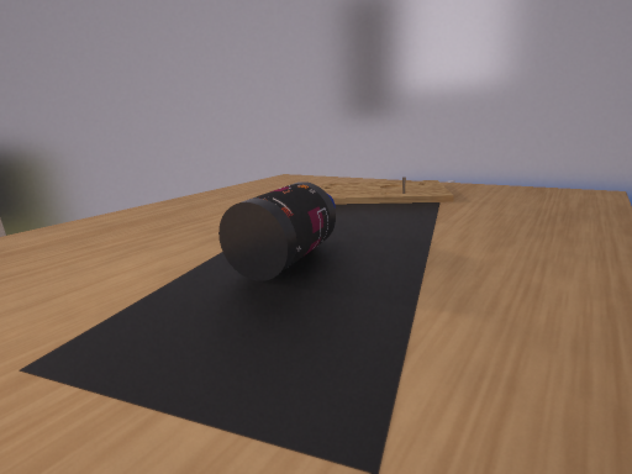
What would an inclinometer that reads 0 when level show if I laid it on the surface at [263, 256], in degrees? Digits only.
90
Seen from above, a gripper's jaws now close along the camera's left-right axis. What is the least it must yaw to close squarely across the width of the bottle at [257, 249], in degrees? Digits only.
27
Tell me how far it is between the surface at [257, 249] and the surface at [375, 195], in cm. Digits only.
31.0
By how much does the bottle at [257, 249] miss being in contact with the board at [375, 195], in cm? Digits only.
15.0
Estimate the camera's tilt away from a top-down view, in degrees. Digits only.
72
